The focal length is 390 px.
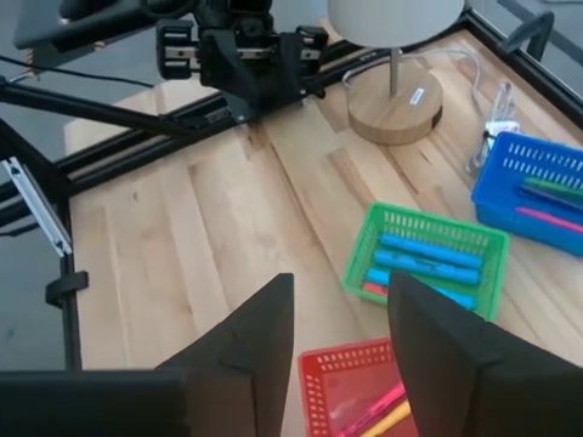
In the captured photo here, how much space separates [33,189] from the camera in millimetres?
570

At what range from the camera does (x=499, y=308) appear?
0.423 m

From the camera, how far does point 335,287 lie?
0.474 meters

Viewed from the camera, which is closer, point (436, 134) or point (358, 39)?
point (358, 39)

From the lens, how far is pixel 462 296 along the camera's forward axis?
421 mm

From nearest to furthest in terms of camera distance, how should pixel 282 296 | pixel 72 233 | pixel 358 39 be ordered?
pixel 282 296
pixel 358 39
pixel 72 233

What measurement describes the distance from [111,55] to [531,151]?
2.333 metres

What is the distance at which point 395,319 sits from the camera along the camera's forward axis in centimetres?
9.7

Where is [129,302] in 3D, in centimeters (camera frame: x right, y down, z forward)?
(-21.3, 11.1, 52.3)

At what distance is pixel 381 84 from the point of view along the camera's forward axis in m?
0.587

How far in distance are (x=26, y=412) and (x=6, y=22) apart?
10.878ft

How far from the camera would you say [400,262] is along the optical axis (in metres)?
0.456

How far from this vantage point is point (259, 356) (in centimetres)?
6.1

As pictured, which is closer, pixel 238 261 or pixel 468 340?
pixel 468 340

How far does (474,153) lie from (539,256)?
16.1cm

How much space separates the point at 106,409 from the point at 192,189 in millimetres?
585

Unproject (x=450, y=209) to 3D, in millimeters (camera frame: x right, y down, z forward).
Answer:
(204, -12, 497)

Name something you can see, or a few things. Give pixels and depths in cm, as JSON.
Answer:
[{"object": "green basket", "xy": [425, 254], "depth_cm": 45.8}, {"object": "blue basket", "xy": [559, 192], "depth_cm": 46.8}, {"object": "red basket", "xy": [354, 389], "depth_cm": 41.0}]
